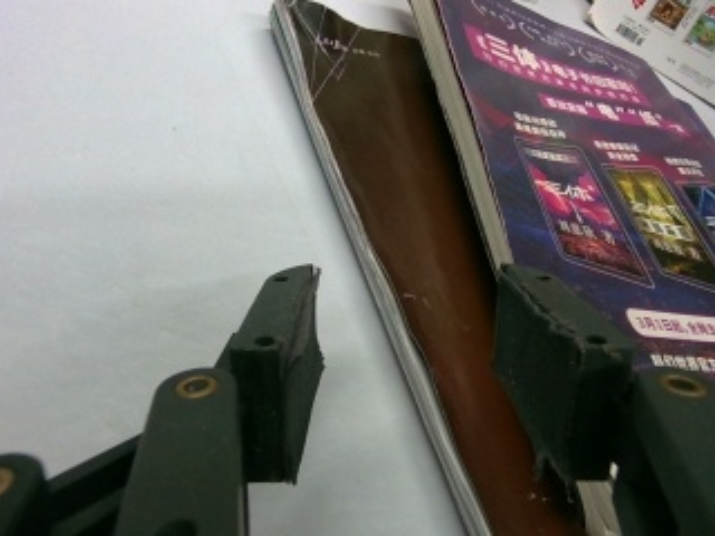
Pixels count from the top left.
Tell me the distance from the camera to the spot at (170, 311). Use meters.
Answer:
0.125
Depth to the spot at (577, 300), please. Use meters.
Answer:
0.084
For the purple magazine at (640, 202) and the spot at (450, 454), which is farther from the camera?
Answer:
purple magazine at (640, 202)
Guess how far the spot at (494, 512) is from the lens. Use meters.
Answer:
0.117
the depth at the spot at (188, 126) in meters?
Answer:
0.162
